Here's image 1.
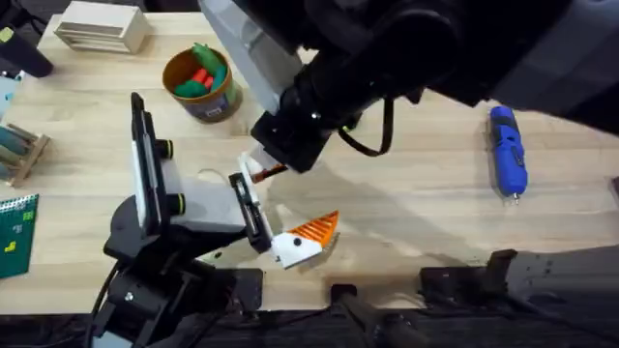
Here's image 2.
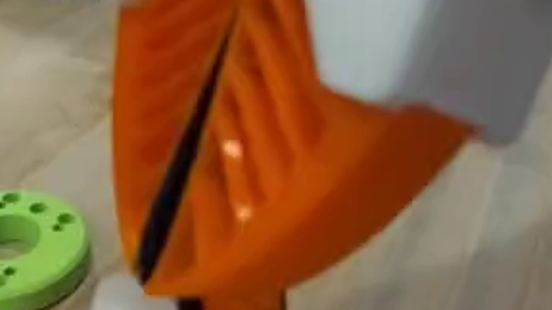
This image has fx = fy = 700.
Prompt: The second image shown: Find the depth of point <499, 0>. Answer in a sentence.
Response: In camera coordinates, point <499, 0> has a depth of 4.3 inches.

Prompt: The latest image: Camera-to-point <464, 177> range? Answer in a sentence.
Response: The camera depth at point <464, 177> is 20.1 inches.

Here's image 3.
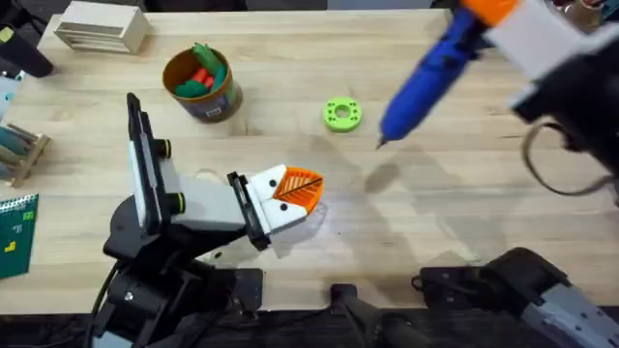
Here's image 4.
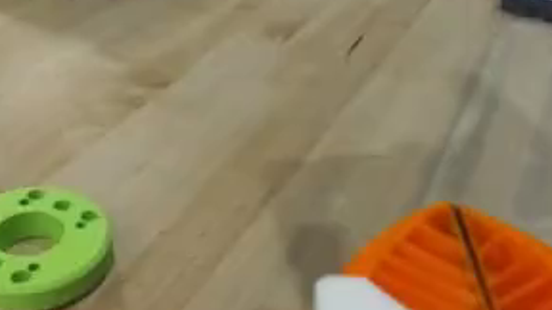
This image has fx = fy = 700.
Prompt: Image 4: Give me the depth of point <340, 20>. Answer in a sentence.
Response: Point <340, 20> is at a depth of 28.4 inches.

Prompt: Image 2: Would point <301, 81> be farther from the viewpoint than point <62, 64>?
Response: Nope.

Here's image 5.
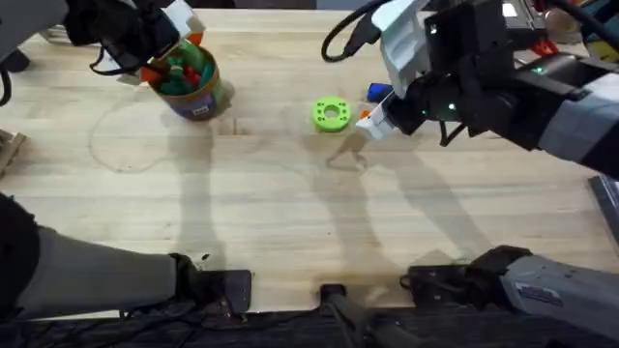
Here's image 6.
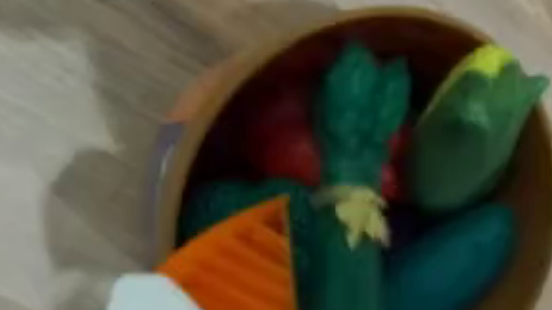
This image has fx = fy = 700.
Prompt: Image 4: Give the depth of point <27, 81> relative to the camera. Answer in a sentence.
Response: Along the camera's viewing axis, point <27, 81> is 22.2 inches out.

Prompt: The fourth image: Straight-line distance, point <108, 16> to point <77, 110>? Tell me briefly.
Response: Straight-line distance, point <108, 16> to point <77, 110>: 6.9 inches.

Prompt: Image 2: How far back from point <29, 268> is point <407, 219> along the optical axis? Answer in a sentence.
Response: The distance from the camera to point <407, 219> exceeds that to point <29, 268> by 3.9 inches.

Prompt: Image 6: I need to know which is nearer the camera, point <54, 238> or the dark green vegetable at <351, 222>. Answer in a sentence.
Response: Of point <54, 238> and the dark green vegetable at <351, 222>, the camera is closer to the dark green vegetable at <351, 222>.

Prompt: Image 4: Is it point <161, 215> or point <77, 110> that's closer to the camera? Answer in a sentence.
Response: Checking point <161, 215> against point <77, 110>, the one with less depth is point <161, 215>.

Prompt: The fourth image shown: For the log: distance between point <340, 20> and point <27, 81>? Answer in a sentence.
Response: Point <27, 81> lies at a distance from point <340, 20> of about 12.5 inches.

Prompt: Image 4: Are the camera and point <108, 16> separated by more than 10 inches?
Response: Yep.

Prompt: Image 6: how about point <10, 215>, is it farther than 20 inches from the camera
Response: Nope.

